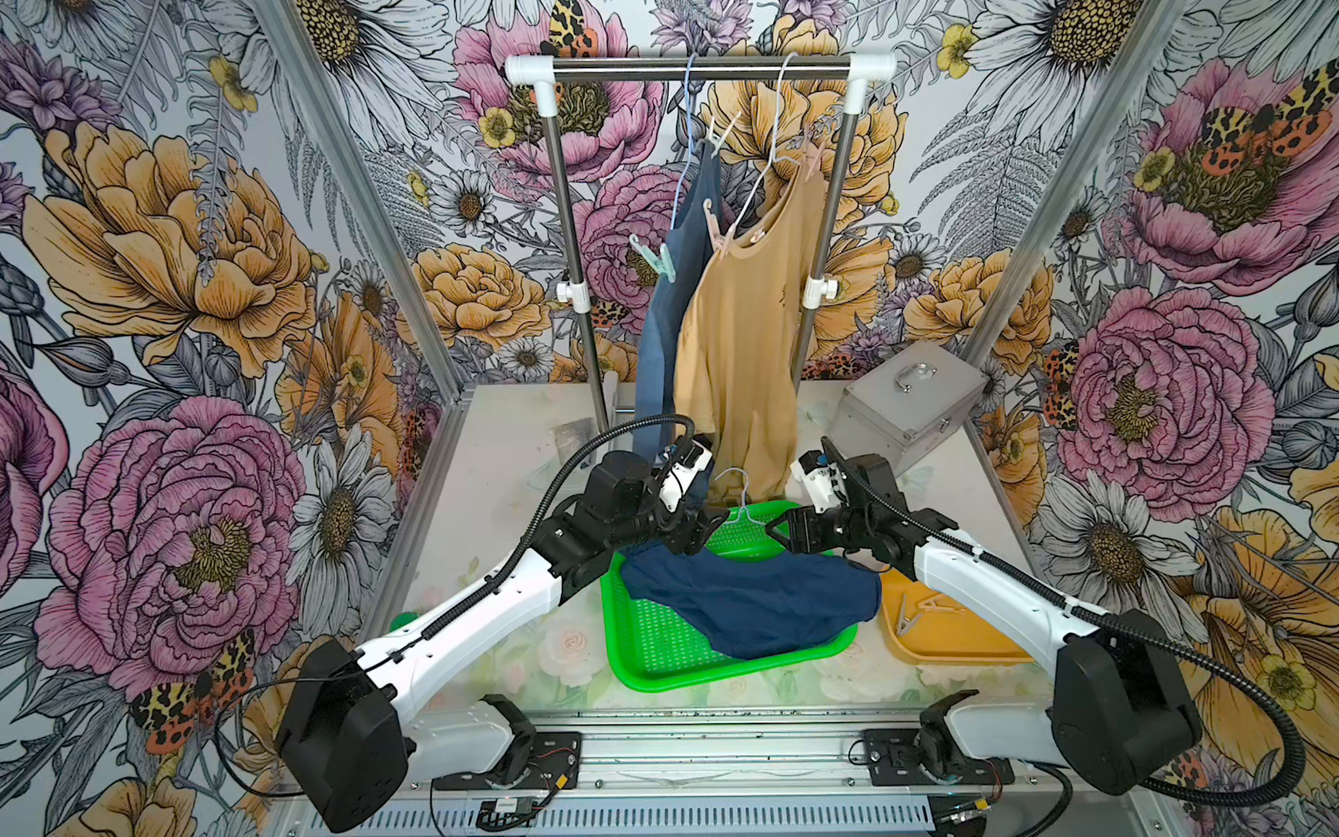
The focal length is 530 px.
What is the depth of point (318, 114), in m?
0.797
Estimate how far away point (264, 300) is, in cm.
71.3
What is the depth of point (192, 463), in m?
0.609
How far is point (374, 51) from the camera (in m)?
0.773
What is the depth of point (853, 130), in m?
0.650
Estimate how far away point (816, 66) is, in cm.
59.4
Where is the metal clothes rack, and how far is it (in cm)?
(545, 72), 59.0 cm
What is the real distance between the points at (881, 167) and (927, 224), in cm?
14.8
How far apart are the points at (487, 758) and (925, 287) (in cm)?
109.5
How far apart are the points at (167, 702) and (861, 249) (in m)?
1.192
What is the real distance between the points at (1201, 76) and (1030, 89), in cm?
19.9
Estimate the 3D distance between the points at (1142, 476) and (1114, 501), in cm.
6.8
